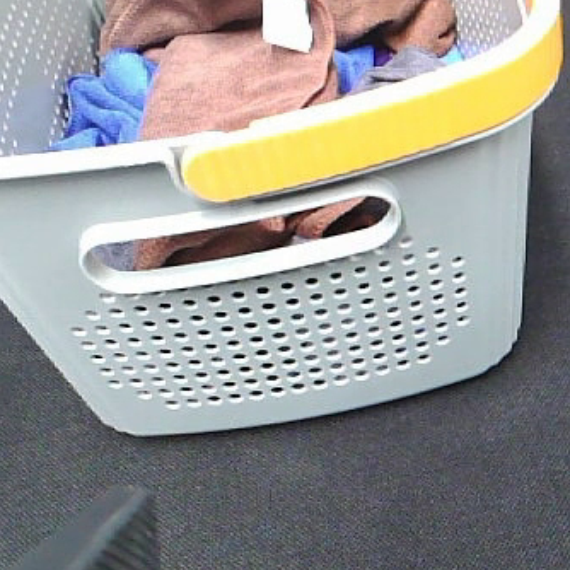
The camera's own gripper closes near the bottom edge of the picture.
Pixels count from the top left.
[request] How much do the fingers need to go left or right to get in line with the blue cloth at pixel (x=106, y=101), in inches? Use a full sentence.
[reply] The arm's lateral step to align the jaws with the blue cloth at pixel (x=106, y=101) is 5.9 inches left.
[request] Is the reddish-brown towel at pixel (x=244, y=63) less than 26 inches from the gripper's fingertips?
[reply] Yes
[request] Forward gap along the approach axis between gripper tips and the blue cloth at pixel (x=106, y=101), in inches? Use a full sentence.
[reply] Along where the gripper points, the separation between its tips and the blue cloth at pixel (x=106, y=101) is 15.9 inches.
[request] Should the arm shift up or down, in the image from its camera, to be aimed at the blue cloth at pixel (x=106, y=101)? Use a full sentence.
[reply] To face the blue cloth at pixel (x=106, y=101) head-on, the arm should shift in its camera frame up.
